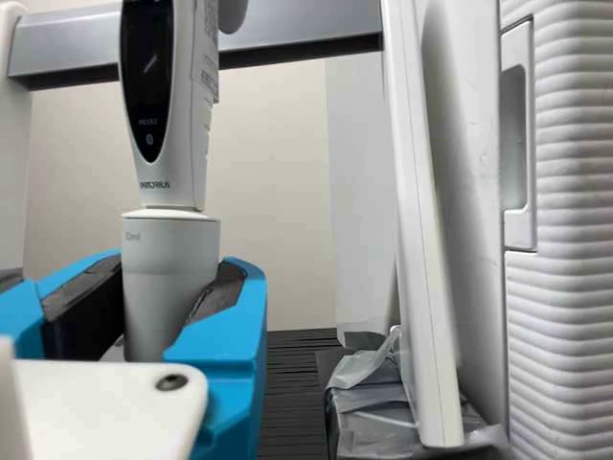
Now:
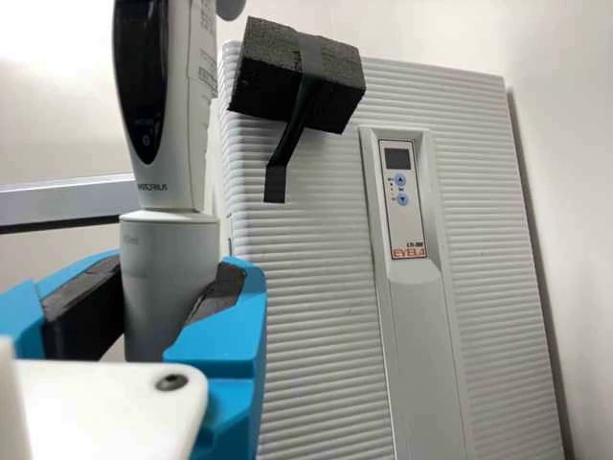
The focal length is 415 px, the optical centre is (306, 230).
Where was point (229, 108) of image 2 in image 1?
out of view
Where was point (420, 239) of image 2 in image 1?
out of view
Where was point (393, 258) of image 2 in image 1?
out of view
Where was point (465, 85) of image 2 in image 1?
out of view
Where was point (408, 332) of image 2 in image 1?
out of view
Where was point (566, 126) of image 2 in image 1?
out of view
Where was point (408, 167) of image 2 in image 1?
out of view
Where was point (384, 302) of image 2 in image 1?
out of view
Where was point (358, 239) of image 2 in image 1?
out of view
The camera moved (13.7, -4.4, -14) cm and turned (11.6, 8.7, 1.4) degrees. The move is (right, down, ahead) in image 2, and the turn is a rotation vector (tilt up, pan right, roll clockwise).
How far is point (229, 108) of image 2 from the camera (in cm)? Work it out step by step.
Same point in image 1: out of view, so can't triangulate
Depth by eye ≈ 31.6 cm
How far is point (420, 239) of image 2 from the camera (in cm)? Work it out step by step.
Same point in image 1: out of view, so can't triangulate
Depth by eye ≈ 37.1 cm
